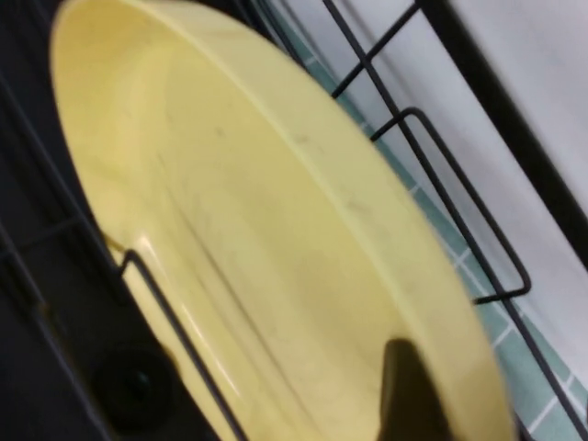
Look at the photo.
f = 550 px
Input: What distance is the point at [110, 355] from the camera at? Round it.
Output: The estimated depth of the point at [110, 355] from the camera is 26 cm.
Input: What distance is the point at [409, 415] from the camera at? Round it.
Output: The estimated depth of the point at [409, 415] from the camera is 8 cm.
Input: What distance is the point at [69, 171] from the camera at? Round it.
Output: The estimated depth of the point at [69, 171] from the camera is 27 cm.
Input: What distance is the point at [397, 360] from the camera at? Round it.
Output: The estimated depth of the point at [397, 360] from the camera is 10 cm.
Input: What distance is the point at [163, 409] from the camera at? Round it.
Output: The estimated depth of the point at [163, 409] from the camera is 26 cm.
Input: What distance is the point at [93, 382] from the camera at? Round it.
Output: The estimated depth of the point at [93, 382] from the camera is 25 cm.
